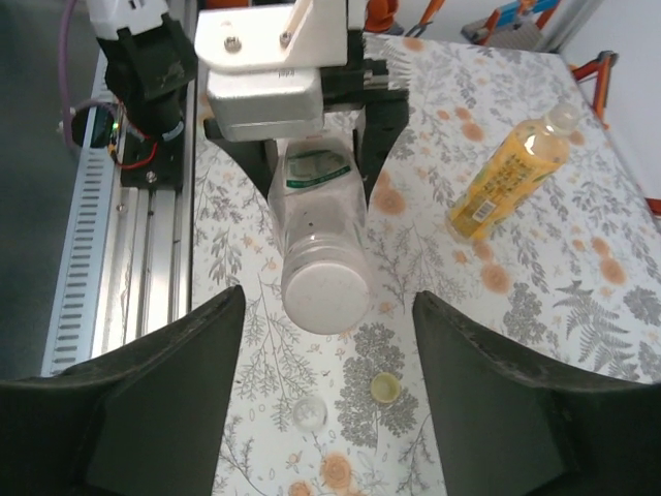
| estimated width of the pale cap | 3.4 centimetres. |
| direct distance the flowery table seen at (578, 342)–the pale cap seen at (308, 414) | 35.7 centimetres. |
